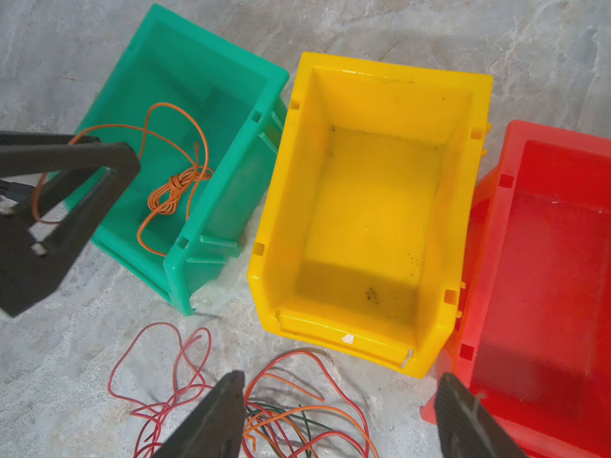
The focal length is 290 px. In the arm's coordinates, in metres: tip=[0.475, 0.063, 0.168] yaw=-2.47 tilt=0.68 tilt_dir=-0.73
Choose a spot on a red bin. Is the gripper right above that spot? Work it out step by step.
Red bin: pixel (608, 169)
Where the gripper would land: (359, 333)
Gap right in the image ≈ 0.148 m
Gap up in the image ≈ 0.092 m
Image right, in the arm's axes = (cos(yaw), sin(yaw)) = (cos(-2.47), sin(-2.47)) = (-0.783, -0.622)
Image up, in the arm's axes = (-sin(yaw), cos(yaw)) = (0.622, -0.783)
Move = gap right * image right + gap up * image up = 0.148 * (-0.783, -0.622) + 0.092 * (0.622, -0.783) = (-0.059, -0.164) m
Goal = tip + move = (0.475, 0.063) + (-0.059, -0.164) = (0.416, -0.101) m
Length of the move = sqrt((-0.059)^2 + (-0.164)^2) = 0.174 m
Lined up (within 0.02 m)? 0.174 >= 0.02, so no
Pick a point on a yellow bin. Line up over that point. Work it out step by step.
Yellow bin: pixel (383, 93)
Where the gripper would land: (359, 333)
Gap right in the image ≈ 0.020 m
Gap up in the image ≈ 0.149 m
Image right, in the arm's axes = (cos(yaw), sin(yaw)) = (cos(-2.47), sin(-2.47)) = (-0.783, -0.622)
Image up, in the arm's axes = (-sin(yaw), cos(yaw)) = (0.622, -0.783)
Move = gap right * image right + gap up * image up = 0.020 * (-0.783, -0.622) + 0.149 * (0.622, -0.783) = (0.077, -0.129) m
Goal = tip + move = (0.475, 0.063) + (0.077, -0.129) = (0.552, -0.066) m
Length of the move = sqrt(0.077^2 + (-0.129)^2) = 0.150 m
Lined up already (within 0.02 m)? 0.150 >= 0.02, so no
